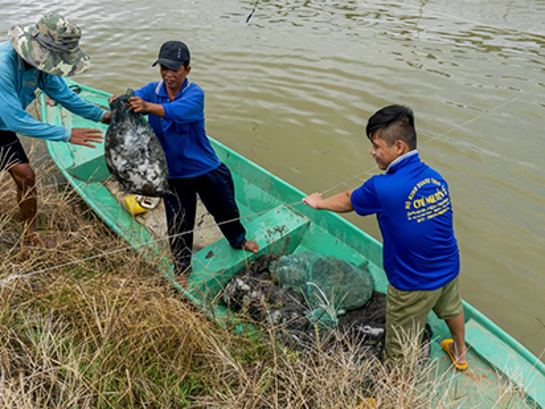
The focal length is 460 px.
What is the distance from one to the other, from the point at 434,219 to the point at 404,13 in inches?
449

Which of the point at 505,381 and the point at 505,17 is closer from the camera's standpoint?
the point at 505,381

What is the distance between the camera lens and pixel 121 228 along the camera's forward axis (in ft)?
14.0

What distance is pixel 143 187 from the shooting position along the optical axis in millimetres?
3551

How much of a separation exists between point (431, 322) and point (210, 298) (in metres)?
1.73

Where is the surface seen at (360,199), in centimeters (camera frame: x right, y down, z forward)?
(54, -3, 276)

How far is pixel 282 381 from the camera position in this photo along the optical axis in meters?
2.65

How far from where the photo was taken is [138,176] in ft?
11.5

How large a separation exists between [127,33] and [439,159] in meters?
8.07

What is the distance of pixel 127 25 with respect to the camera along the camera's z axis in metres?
11.3

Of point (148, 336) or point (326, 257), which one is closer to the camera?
point (148, 336)

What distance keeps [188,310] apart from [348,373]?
123 centimetres

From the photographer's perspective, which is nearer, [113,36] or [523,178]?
[523,178]

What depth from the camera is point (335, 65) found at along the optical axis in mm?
9197

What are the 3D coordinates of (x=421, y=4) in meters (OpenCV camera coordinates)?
(4.38, -5.87, 13.21)

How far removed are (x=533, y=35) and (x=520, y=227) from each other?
7903mm

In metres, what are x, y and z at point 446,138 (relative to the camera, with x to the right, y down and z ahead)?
(2.58, -0.98, 6.65)

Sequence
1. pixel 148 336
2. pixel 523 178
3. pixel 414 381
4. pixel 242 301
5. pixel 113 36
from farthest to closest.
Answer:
pixel 113 36 > pixel 523 178 > pixel 242 301 > pixel 148 336 > pixel 414 381

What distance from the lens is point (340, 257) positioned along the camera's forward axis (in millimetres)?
4141

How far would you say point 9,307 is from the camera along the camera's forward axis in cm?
288

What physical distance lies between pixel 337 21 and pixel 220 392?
35.9ft

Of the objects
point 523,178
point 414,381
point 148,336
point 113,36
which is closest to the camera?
point 414,381

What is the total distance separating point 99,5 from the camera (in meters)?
12.6
